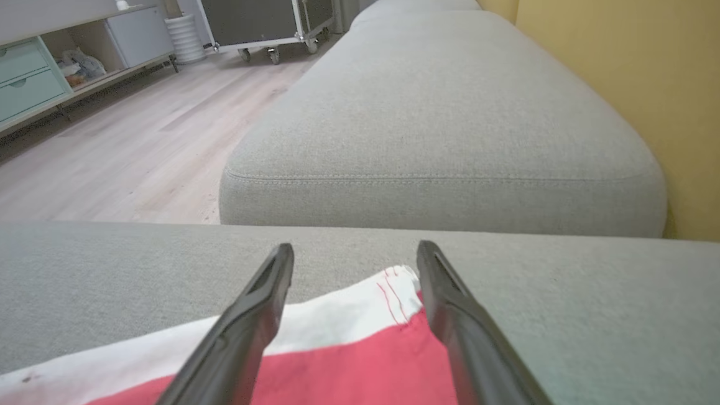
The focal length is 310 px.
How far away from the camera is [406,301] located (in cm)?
16.4

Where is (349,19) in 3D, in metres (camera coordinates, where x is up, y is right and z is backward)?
(1.777, -0.103, -3.118)

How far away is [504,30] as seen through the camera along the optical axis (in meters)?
0.808

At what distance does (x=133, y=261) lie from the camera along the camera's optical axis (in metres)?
0.219

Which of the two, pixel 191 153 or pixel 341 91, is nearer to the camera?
pixel 341 91

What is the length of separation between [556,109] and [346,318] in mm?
415

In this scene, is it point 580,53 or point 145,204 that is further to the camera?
point 145,204

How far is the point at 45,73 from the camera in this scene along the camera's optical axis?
5.387 feet

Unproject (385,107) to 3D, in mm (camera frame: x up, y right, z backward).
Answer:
(135, 36, -450)

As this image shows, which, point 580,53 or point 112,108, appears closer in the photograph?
point 580,53

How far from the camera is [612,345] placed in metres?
0.141

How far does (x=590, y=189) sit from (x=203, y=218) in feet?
3.034

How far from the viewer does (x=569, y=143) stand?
1.160 ft

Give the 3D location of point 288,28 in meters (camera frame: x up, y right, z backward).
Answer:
(1.215, -0.504, -2.219)

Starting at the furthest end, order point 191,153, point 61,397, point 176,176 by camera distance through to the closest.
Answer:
1. point 191,153
2. point 176,176
3. point 61,397

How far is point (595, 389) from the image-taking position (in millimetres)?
125

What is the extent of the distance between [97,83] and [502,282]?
2.637m

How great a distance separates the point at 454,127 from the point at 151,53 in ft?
9.123

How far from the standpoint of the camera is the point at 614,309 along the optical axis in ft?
0.525

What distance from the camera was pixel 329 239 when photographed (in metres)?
0.253

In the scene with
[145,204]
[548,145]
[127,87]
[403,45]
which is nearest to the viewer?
[548,145]

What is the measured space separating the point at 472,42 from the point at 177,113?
166.2 centimetres

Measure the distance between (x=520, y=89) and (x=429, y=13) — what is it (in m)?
0.753
